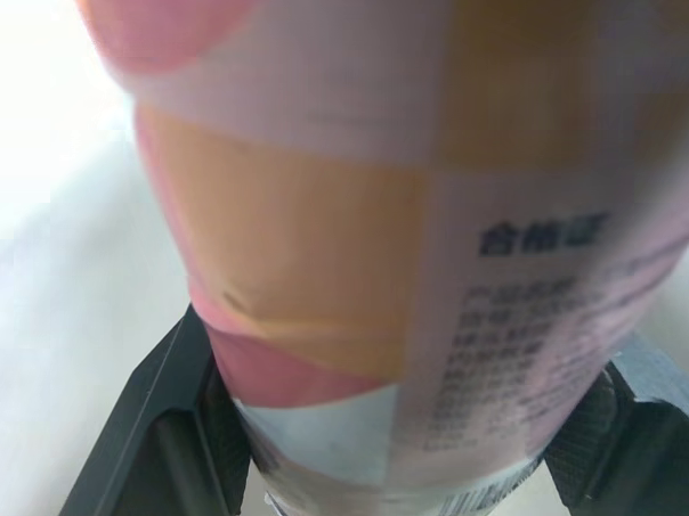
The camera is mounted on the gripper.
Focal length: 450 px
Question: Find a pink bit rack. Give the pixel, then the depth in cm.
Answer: I don't see a pink bit rack.

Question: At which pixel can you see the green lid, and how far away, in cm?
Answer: I don't see the green lid anywhere in the frame.

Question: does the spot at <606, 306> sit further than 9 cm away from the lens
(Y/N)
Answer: N

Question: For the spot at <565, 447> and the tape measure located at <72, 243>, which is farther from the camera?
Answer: No tape measure in view, so I can't say.

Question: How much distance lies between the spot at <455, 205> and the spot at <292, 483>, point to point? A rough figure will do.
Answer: 5 cm

